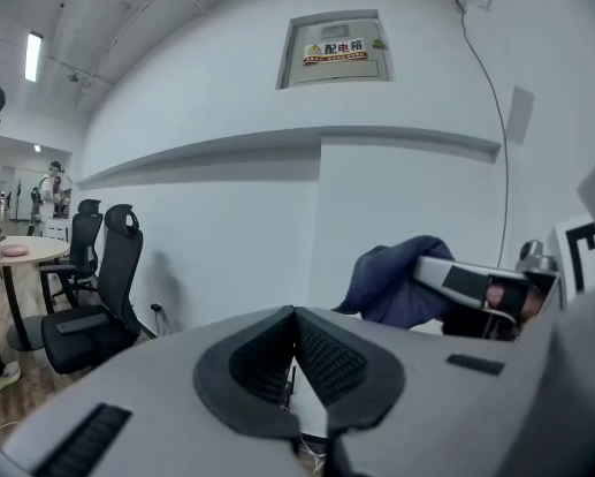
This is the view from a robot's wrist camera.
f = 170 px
Query: How far is pixel [448, 259] located from pixel [135, 277]? (in inches) Reply in plain English.
Result: Roughly 76.1 inches.
Query: Give the depth of pixel [207, 244] relative to the camera. (in inches) Reply in plain English.
Result: Maybe 35.0 inches.
Query: Pick the farther one: pixel [188, 144] or pixel [135, 277]. Reply in plain English.
Result: My answer is pixel [135, 277].
Query: nearer the camera? pixel [448, 259] or pixel [426, 197]
Reply in plain English.
Result: pixel [448, 259]
Query: Checking: how far is pixel [218, 214] from pixel [188, 144]? (in inches) Reply in plain English.
Result: I'd say 15.4 inches.
